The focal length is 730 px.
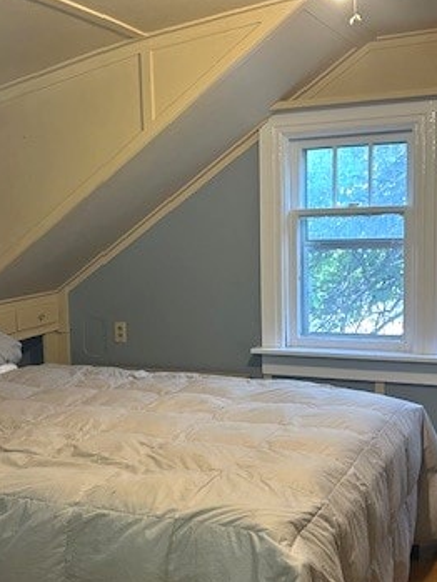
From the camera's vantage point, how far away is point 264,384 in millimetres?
2950

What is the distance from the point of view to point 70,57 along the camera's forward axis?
3068 millimetres

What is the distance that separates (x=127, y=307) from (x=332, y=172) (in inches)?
51.5

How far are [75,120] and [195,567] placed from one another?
6.90 ft

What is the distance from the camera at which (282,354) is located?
12.2ft

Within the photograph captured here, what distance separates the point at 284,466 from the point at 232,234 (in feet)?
6.40

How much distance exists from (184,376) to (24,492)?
4.25 feet

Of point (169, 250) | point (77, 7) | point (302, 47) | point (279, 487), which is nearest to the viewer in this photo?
point (279, 487)

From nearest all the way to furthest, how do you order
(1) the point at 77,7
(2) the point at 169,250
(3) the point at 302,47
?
(1) the point at 77,7, (3) the point at 302,47, (2) the point at 169,250

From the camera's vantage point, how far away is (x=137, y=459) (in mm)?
2074

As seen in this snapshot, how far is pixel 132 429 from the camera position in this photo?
237 cm

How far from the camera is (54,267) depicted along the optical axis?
3.80 metres

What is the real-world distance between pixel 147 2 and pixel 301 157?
134 cm

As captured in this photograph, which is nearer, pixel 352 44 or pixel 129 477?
pixel 129 477

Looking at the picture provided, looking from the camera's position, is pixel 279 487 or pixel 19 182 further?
pixel 19 182

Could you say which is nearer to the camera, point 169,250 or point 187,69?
point 187,69

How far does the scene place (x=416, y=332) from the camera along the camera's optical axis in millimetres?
3531

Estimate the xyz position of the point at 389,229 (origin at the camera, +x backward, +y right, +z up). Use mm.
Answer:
(-3596, 819, 296)

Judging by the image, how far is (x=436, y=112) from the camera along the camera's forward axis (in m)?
3.39

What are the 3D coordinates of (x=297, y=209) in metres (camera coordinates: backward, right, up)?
(-3.71, 0.39, 0.41)

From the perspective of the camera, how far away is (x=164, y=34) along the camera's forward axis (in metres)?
2.96

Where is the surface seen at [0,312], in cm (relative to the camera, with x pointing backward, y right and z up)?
(-370, -112, -11)

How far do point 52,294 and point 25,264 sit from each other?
1.97ft
